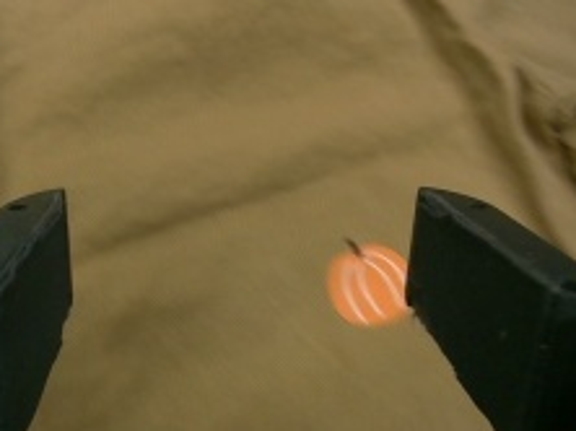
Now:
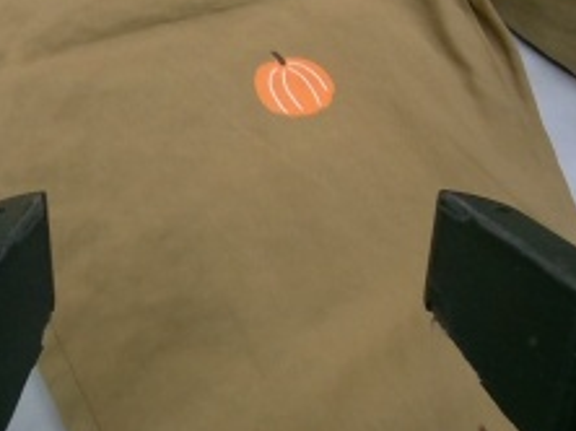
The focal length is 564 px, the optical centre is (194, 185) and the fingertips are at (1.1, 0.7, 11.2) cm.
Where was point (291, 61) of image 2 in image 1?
[367, 249]
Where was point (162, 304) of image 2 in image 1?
out of view
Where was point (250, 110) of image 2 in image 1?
[323, 318]
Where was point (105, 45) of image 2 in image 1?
[158, 239]
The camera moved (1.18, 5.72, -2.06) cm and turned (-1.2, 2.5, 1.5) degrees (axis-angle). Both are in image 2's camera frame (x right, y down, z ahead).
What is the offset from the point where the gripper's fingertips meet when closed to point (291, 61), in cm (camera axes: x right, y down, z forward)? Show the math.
In image 1: (367, 249)
Lens distortion: small
Without the rotation = (367, 249) rotated by (1.2, -2.5, -1.5) degrees = (342, 232)
Parallax in y = 232 - 61 = 171 px
Pixels from centre = 232 - 185 = 47 px
Depth = (focal length * move down - pixels from centre * move ahead) / parallax = (564 * 5.72 - 47 * (-2.06)) / 171 = (3226.08 - (-96.82)) / 171 = 3322.9 / 171 = 19.4 cm
Right of the camera = (x - centre x) * depth / focal length = (291 - 194) * 19.4 / 564 = 3.3 cm
Down from the camera = (y - centre y) * depth / focal length = (61 - 185) * 19.4 / 564 = -4.3 cm
From the fingertips = (right, down, depth) - fingertips = (3.3, -4.3, 19.4) - (1.1, 0.7, 11.2) = (2.2, -5.0, 8.2) cm
Is that point where the fingertips would close? no
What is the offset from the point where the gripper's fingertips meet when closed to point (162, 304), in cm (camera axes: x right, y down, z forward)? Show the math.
In image 1: out of view, so can't triangulate
Estimated depth: about 14.5 cm
Right of the camera = (x - centre x) * depth / focal length = (162 - 194) * 14.5 / 564 = -0.8 cm
Down from the camera = (y - centre y) * depth / focal length = (304 - 185) * 14.5 / 564 = 3.1 cm
From the fingertips = (right, down, depth) - fingertips = (-0.8, 3.1, 14.5) - (1.1, 0.7, 11.2) = (-1.9, 2.4, 3.3) cm
Is that point where the fingertips would close? no
